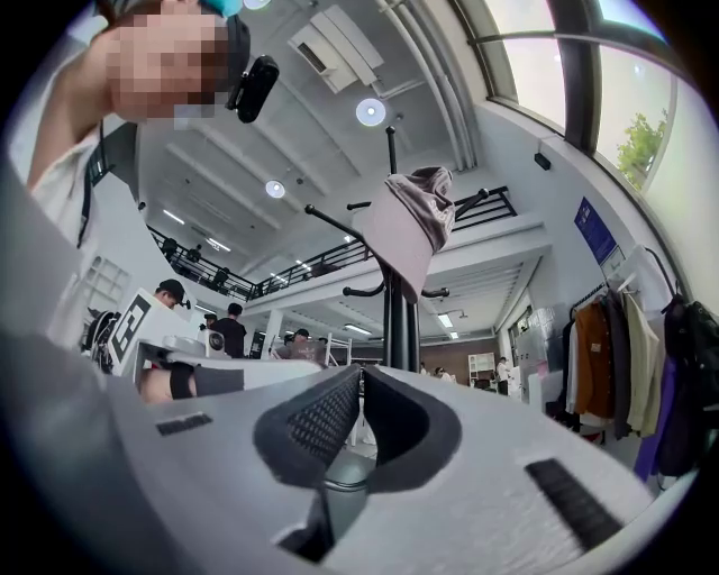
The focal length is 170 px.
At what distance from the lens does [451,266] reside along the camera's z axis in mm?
1951

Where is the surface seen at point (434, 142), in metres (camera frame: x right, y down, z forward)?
(1.720, -3.262, 3.105)

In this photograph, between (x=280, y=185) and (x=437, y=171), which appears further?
(x=280, y=185)

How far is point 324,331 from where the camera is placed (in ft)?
19.22

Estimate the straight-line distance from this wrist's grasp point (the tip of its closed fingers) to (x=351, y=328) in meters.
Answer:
5.12

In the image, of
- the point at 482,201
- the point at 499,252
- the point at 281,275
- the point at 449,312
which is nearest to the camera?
the point at 499,252

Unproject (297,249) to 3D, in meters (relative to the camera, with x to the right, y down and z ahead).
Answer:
(-2.225, -1.138, 5.734)

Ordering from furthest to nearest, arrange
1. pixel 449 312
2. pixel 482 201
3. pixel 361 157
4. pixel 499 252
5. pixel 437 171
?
pixel 361 157 → pixel 449 312 → pixel 482 201 → pixel 499 252 → pixel 437 171

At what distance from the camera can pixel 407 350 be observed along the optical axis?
0.24 metres

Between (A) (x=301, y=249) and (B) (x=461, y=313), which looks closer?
(B) (x=461, y=313)

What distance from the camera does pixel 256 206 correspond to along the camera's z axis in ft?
17.89

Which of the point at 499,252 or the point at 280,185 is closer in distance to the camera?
the point at 499,252

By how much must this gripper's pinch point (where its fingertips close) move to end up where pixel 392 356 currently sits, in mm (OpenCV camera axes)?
(55, 59, 133)

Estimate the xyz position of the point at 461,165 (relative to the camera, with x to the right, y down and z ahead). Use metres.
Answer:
(1.998, -2.309, 2.684)

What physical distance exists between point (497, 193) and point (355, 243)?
276.1cm

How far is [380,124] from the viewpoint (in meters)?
3.00

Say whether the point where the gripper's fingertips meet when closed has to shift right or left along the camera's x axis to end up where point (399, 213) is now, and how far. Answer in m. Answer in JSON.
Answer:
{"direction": "right", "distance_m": 0.051}

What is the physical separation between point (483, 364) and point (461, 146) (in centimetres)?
600.1

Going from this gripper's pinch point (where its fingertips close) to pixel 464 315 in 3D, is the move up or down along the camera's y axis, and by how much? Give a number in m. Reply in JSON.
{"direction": "down", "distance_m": 0.638}

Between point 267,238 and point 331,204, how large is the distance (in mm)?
3894

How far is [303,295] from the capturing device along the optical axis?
137.35 inches

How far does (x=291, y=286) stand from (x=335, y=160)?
3540mm

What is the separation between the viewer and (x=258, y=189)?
4831 millimetres

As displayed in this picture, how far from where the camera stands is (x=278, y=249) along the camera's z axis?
582.6 cm

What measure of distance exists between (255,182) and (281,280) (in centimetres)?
337.8

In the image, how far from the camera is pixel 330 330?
18.602 ft

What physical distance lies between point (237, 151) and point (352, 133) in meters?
3.38
